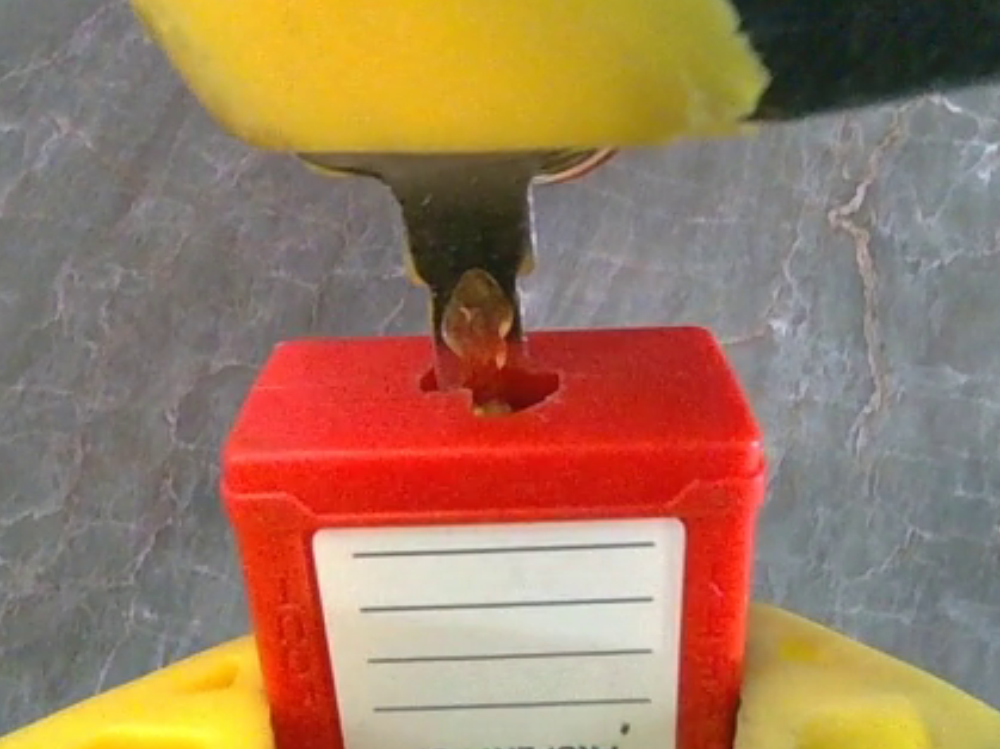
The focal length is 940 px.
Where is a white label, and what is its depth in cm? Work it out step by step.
Pixel: (502, 652)
Edge pixels: (336, 675), (677, 665)
Size in pixels = √((677 − 336)² + (675 − 665)²) = 341 px
Actual size ≈ 2.5 cm
Distance = focal length × actual size ÷ size in pixels = 940 × 2.5 ÷ 341 = 6.9 cm
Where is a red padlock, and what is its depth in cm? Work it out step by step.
Pixel: (502, 602)
Edge pixels: (254, 607), (745, 607)
Size in pixels = 745 − 254 = 491 px
Actual size ≈ 3.6 cm
Distance = focal length × actual size ÷ size in pixels = 940 × 3.6 ÷ 491 = 6.9 cm
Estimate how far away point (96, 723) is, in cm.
7.0
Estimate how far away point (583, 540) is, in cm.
6.6
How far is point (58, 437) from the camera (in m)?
0.216
